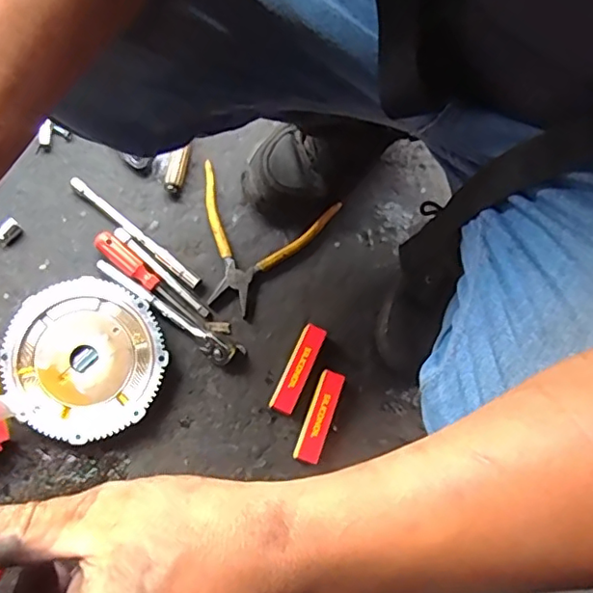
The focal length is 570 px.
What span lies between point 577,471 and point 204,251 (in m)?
0.561

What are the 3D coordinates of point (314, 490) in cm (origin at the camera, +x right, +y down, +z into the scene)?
(0.7, 7.5, 21.9)

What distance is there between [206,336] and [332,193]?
23.0cm

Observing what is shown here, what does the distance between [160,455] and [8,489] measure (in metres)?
0.174

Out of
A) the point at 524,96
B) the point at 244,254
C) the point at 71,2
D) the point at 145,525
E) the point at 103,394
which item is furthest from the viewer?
the point at 244,254

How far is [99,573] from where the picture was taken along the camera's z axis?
0.177 m

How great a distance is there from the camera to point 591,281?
323mm

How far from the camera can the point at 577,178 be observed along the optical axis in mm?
350

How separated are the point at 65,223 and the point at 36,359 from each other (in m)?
0.176

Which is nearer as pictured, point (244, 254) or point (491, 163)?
point (491, 163)

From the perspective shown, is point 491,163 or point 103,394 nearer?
point 491,163

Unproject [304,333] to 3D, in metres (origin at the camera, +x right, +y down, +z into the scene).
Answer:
(0.007, 0.045, 0.688)

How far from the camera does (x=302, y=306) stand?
714mm

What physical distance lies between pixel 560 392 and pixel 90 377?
1.710ft

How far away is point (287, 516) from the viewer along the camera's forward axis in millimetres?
209

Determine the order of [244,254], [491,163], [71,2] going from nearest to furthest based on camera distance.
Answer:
[71,2], [491,163], [244,254]

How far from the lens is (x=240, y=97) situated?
405mm

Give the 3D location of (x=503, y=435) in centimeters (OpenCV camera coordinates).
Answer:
(7.9, 5.5, 23.0)

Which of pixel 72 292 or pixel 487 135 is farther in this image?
pixel 72 292

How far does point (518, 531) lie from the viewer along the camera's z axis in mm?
210

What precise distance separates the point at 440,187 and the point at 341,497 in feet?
2.065

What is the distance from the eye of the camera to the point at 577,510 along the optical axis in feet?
0.692

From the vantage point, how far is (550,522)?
211mm
